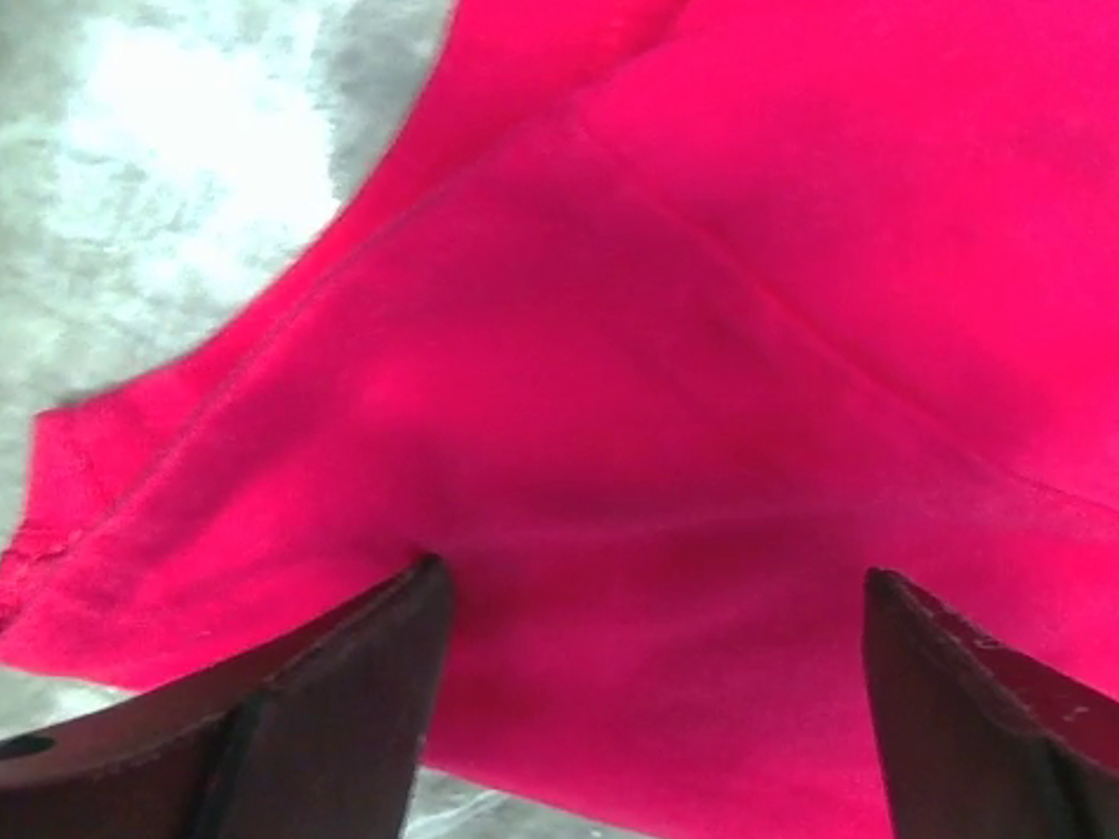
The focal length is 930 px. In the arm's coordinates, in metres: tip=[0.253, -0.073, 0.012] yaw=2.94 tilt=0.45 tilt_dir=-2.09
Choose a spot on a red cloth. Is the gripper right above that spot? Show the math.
Red cloth: pixel (981, 250)
Spot straight below the gripper: (649, 578)
Offset right in the image ~ 0.048 m
Offset up in the image ~ 0.053 m
Image right, in the arm's axes = (cos(yaw), sin(yaw)) = (cos(2.94), sin(2.94)) = (-0.980, 0.200)
Image up, in the arm's axes = (-sin(yaw), cos(yaw)) = (-0.200, -0.980)
Move = offset right * image right + offset up * image up = 0.048 * (-0.980, 0.200) + 0.053 * (-0.200, -0.980) = (-0.058, -0.042) m
Target = tip + move = (0.253, -0.073) + (-0.058, -0.042) = (0.195, -0.115) m
Distance to move = sqrt((-0.058)**2 + (-0.042)**2) = 0.072 m
Lined up (within 0.02 m)? 0.072 >= 0.02, so no
